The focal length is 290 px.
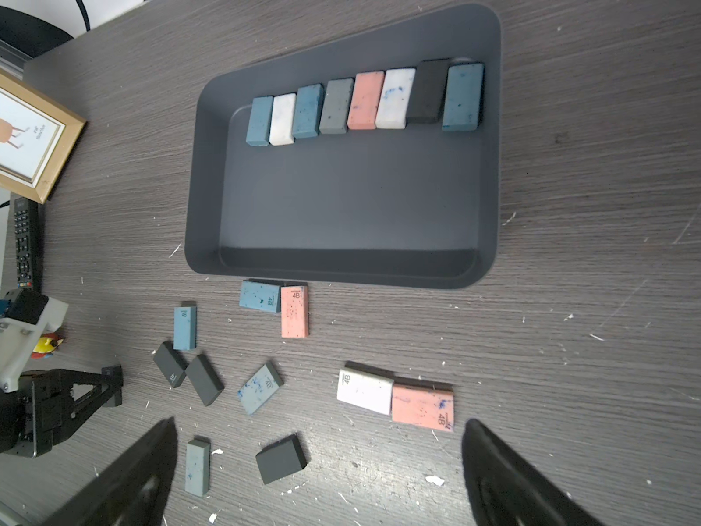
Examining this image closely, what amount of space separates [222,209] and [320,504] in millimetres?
289

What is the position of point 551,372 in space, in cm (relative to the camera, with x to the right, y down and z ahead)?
(13.5, 6.9, 21.2)

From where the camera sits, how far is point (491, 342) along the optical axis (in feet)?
0.74

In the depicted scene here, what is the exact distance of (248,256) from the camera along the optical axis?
12.07 inches

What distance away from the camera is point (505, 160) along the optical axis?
0.23 m

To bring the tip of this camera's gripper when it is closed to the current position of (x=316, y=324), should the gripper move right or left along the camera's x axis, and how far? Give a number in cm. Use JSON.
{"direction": "left", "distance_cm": 2.6}

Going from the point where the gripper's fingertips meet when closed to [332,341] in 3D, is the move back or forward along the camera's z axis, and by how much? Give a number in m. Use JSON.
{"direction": "forward", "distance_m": 0.173}

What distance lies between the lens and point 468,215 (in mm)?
236

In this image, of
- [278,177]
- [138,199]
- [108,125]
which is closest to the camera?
[278,177]

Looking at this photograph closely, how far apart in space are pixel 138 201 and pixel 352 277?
0.33 m

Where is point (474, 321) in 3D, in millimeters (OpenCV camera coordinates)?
(92, 41, 230)

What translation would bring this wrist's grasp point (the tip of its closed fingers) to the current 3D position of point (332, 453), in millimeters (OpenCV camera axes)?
(-10, 106, 164)

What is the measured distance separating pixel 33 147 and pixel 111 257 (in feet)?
0.65

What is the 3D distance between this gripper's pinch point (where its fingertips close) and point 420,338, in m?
0.16

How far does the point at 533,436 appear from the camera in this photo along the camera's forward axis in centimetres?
21.1

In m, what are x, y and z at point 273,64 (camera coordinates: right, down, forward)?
(-0.072, -0.170, 0.266)

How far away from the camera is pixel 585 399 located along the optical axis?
0.20 m

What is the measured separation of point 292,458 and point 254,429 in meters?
0.05

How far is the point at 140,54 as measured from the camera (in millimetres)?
398

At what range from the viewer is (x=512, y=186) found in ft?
0.75

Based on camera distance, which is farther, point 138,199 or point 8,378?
point 138,199

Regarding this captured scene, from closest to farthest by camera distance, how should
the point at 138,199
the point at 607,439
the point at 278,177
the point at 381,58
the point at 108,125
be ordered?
the point at 607,439
the point at 381,58
the point at 278,177
the point at 138,199
the point at 108,125

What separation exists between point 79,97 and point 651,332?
0.73 meters

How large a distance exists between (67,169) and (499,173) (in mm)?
617

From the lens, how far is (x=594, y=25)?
0.22 m

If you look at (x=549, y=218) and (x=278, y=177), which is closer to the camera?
(x=549, y=218)

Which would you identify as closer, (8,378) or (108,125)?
(8,378)
